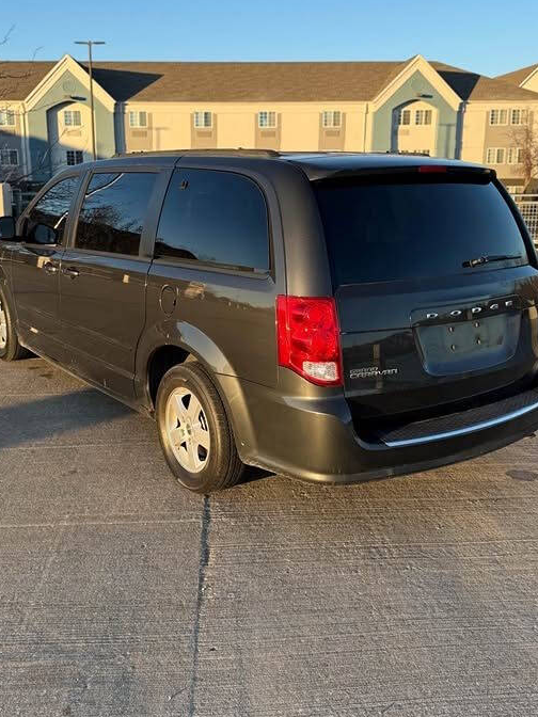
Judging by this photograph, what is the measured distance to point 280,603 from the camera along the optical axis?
290cm

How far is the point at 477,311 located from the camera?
3303mm

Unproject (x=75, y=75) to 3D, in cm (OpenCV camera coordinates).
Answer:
(-1380, -2021, 4664)

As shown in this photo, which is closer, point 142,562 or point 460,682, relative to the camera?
point 460,682

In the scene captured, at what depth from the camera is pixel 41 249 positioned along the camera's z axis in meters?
5.18

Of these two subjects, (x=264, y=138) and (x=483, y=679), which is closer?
(x=483, y=679)

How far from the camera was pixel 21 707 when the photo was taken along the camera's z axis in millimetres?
2317

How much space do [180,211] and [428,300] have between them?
1491 mm

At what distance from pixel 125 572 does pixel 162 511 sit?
557mm

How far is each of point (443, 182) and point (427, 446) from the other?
1314mm

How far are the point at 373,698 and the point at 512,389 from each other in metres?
1.83

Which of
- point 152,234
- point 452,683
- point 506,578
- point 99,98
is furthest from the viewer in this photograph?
point 99,98

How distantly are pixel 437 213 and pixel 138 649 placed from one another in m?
2.34

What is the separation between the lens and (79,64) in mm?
47022

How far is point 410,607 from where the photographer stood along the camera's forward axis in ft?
9.49

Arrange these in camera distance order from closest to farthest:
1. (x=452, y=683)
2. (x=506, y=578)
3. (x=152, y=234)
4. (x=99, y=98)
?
(x=452, y=683) < (x=506, y=578) < (x=152, y=234) < (x=99, y=98)

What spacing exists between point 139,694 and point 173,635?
0.32m

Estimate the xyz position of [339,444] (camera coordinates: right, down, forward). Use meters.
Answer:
(0.31, 0.37, 3.00)

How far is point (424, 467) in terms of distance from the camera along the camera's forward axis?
3223mm

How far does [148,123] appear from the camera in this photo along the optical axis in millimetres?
48623

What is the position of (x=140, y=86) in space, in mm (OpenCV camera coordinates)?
(-9670, -20452, 49494)

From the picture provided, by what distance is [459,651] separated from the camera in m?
2.65

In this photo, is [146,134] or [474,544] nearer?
[474,544]
